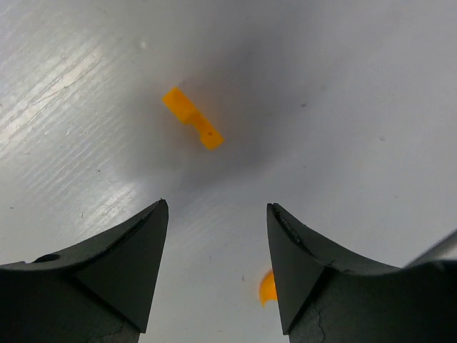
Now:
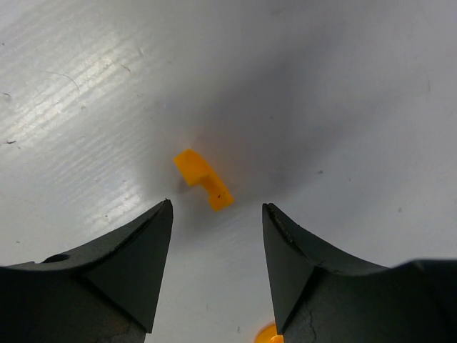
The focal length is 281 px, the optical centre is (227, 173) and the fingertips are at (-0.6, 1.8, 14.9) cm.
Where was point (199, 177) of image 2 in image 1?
[189, 116]
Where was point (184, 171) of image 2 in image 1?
[174, 109]
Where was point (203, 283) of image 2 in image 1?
[203, 233]
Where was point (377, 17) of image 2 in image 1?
out of view
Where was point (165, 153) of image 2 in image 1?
[151, 94]
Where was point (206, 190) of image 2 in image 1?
[196, 128]
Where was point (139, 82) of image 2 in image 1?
[116, 22]
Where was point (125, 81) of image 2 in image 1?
[101, 23]
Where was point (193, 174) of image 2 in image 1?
[182, 110]
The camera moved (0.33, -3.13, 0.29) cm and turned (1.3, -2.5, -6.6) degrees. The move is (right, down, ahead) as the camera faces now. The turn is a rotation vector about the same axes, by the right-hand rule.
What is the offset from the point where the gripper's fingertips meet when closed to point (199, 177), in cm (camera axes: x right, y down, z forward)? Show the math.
Match in image 1: (189, 116)
Lens distortion: small
Without the rotation = (189, 116) rotated by (-1.3, 2.5, 6.6) degrees = (208, 120)
Disparity in y = 120 - 177 = -57 px
Pixels from centre = 120 - 173 = -53 px
Depth = (focal length * move down - pixels from centre * move ahead) / disparity = (281 * (-3.13) - (-53) * 0.29) / (-57) = (-879.53 - (-15.37)) / (-57) = -864.16 / (-57) = 15.2 cm
Right of the camera = (x - centre x) * depth / focal length = (199 - 227) * 15.2 / 281 = -1.5 cm
Down from the camera = (y - centre y) * depth / focal length = (177 - 173) * 15.2 / 281 = 0.2 cm
Offset = (right, down, depth) - fingertips = (-1.5, 0.2, 15.2) - (-0.6, 1.8, 14.9) = (-0.9, -1.6, 0.3) cm
If I closed now, would that point be between the fingertips? maybe
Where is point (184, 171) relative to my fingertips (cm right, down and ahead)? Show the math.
Match in image 1: (174, 109)
Lens distortion: small
Without the rotation = (174, 109) rotated by (-1.3, 2.5, 6.6) degrees = (194, 111)
Disparity in y = 111 - 171 = -60 px
Pixels from centre = 111 - 173 = -62 px
Depth = (focal length * move down - pixels from centre * move ahead) / disparity = (281 * (-3.13) - (-62) * 0.29) / (-60) = (-879.53 - (-17.98)) / (-60) = -861.55 / (-60) = 14.4 cm
Right of the camera = (x - centre x) * depth / focal length = (184 - 227) * 14.4 / 281 = -2.2 cm
Down from the camera = (y - centre y) * depth / focal length = (171 - 173) * 14.4 / 281 = -0.1 cm
Offset = (right, down, depth) - fingertips = (-2.2, -0.1, 14.4) - (-0.6, 1.8, 14.9) = (-1.6, -1.9, -0.5) cm
If I closed now, would that point be between the fingertips? maybe
